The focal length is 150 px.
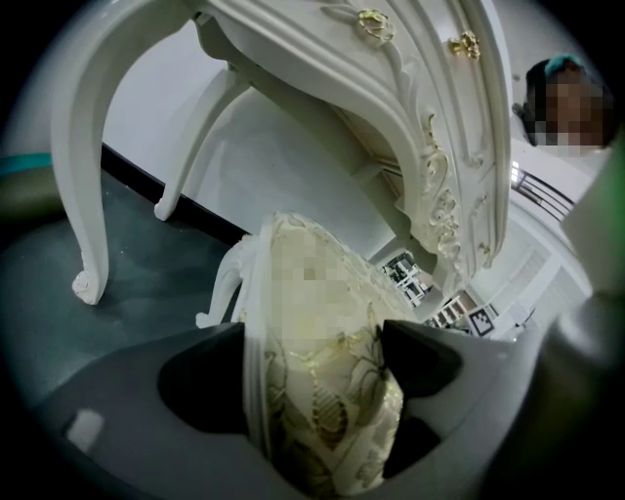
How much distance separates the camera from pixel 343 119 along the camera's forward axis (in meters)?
0.304

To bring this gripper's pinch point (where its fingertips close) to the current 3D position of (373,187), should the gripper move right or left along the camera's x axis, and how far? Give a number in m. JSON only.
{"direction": "right", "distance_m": 0.191}

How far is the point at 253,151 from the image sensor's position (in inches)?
15.86

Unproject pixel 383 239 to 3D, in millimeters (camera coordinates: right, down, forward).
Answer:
(358, -55, 750)

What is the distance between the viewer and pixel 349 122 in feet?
0.978

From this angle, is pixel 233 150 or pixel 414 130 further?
pixel 233 150

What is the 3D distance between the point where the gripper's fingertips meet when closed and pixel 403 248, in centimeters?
69.8

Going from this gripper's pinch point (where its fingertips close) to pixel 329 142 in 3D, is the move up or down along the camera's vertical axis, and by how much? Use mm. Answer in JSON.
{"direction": "up", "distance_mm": 353}

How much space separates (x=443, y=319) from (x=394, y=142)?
7043mm

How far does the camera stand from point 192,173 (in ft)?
1.274

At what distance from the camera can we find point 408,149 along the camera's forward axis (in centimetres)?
11.1

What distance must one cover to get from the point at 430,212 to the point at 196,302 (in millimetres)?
569

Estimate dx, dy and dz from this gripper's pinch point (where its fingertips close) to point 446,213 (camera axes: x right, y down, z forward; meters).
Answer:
(0.177, -0.105, 0.056)

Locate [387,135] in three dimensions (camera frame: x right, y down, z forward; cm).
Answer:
(6.7, -10.9, 11.1)

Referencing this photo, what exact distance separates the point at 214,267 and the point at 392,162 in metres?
0.637

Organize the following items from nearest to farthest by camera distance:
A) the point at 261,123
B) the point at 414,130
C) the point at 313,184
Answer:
the point at 414,130
the point at 261,123
the point at 313,184

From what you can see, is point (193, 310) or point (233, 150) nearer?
point (193, 310)

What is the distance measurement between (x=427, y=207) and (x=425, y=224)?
3.0 centimetres

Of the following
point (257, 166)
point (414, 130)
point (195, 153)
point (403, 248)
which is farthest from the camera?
point (403, 248)

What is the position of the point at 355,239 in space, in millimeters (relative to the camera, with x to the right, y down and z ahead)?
(197, -51, 718)

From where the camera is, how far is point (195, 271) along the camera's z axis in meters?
0.402

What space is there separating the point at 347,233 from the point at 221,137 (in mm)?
623

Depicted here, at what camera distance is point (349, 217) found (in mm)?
627

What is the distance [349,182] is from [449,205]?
1.363 feet

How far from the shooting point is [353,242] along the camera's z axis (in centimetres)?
72.8

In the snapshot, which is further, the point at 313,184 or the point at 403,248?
the point at 403,248

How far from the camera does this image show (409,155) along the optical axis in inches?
4.60
